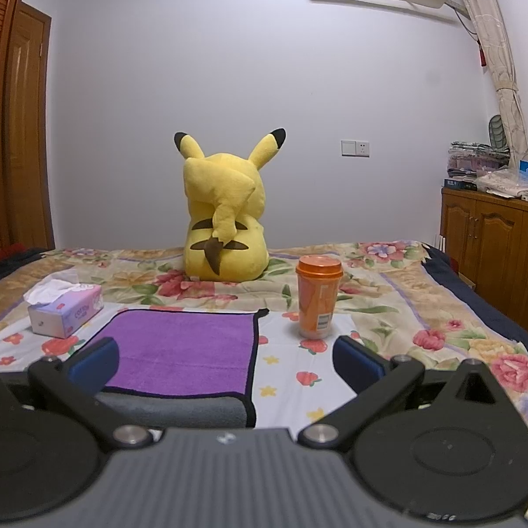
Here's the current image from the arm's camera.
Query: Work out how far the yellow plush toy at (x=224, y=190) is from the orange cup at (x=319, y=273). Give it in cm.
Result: I'd say 39.3 cm.
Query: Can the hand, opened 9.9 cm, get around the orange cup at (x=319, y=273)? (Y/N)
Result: Y
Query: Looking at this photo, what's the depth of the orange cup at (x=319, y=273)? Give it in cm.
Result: Around 49.8 cm.
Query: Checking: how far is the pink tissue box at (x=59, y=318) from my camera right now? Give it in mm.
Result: Depth: 521 mm.
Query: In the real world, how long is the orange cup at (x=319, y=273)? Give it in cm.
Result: That's around 14.2 cm.
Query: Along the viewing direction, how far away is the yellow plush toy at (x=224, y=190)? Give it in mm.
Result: About 801 mm from the camera.
